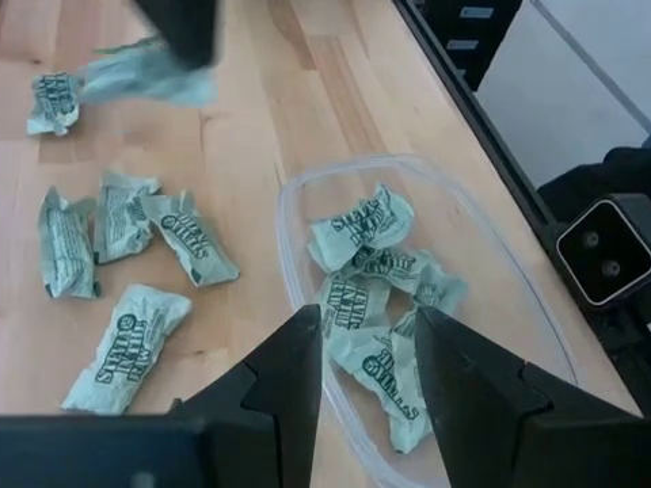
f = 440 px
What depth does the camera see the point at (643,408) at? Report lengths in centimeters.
About 20.7 cm
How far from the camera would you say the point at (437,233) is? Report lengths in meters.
About 0.252 m
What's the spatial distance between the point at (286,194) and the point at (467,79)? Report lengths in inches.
About 19.3 in
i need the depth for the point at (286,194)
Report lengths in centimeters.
About 25.2 cm
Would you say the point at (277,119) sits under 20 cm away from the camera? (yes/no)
No
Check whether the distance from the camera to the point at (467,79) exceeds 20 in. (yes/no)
Yes
